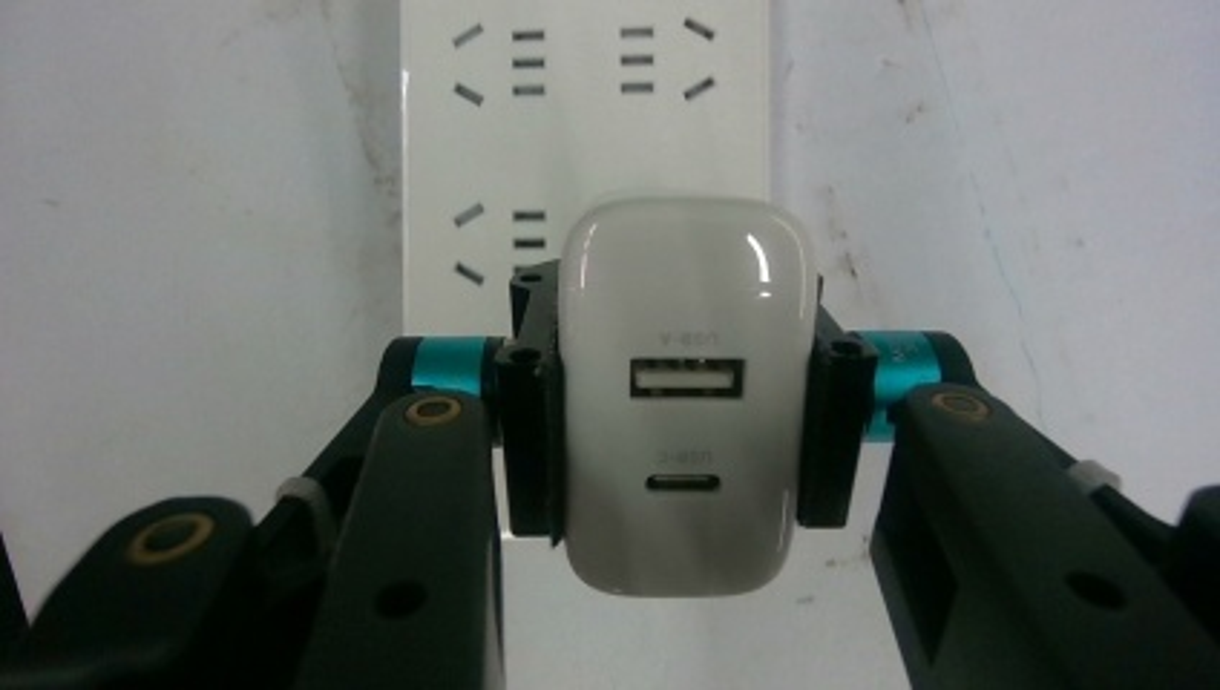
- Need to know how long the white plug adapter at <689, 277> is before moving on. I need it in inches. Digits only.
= 2.4
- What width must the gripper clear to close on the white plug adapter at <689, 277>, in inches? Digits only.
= 1.4
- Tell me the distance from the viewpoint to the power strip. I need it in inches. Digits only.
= 5.7
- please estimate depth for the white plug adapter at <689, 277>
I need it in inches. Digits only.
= 3.4
